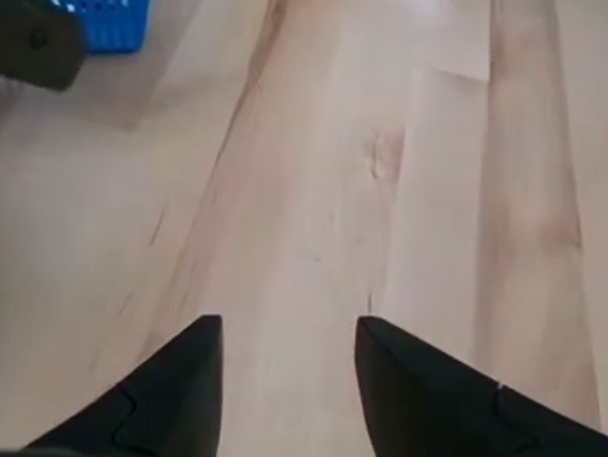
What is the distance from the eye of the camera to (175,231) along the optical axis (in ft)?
0.841

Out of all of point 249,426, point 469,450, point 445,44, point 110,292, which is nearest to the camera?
point 469,450

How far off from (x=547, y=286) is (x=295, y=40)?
7.87 inches

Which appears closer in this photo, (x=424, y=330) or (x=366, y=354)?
(x=366, y=354)

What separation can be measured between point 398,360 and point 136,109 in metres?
0.251

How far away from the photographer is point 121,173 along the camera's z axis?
27.1 cm

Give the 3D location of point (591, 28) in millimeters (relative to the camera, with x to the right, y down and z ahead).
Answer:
(189, -132, 400)

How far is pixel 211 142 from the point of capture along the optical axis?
11.49 inches

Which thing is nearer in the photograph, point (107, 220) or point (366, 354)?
point (366, 354)

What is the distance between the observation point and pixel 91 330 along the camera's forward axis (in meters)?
0.222

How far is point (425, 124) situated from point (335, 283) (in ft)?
0.391

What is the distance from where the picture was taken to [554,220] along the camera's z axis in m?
0.295

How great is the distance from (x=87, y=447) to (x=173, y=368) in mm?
23

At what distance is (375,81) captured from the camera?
1.108ft

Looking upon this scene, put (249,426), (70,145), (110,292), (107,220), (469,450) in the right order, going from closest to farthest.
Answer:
(469,450) < (249,426) < (110,292) < (107,220) < (70,145)

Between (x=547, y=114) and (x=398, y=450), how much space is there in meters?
0.301

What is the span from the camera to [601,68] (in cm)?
37.5

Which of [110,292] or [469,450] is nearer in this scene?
[469,450]

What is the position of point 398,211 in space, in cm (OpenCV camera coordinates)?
(4.5, -0.8, 28.3)

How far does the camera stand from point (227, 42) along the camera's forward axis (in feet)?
1.116

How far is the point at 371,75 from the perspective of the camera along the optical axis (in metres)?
0.341

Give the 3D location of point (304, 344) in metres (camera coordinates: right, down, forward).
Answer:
(-0.001, 0.048, 0.234)

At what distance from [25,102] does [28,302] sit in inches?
4.83
